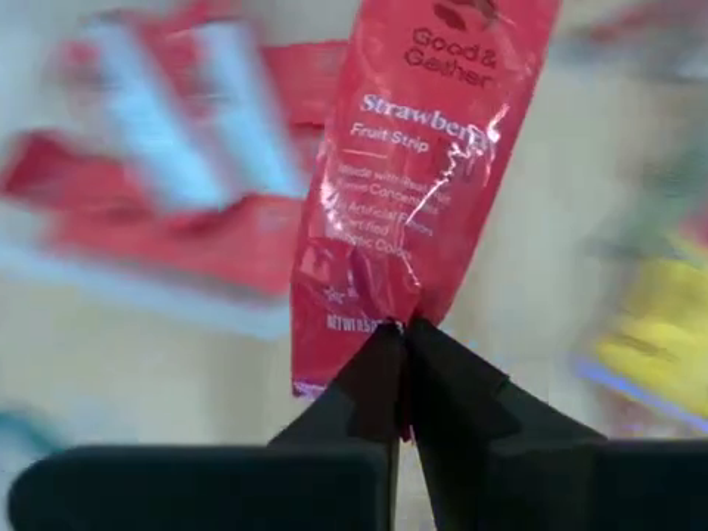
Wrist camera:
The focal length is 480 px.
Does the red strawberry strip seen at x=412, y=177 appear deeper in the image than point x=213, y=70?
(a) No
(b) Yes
a
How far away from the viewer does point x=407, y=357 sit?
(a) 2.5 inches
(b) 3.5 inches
b
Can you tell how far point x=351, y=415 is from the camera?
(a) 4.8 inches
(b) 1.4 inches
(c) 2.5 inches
c
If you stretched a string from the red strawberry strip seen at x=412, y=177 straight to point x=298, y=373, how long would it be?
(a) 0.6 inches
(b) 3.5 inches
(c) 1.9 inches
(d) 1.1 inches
c
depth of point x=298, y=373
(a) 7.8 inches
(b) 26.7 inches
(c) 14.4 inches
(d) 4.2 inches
d
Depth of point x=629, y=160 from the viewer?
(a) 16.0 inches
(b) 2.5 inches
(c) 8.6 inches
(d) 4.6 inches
c
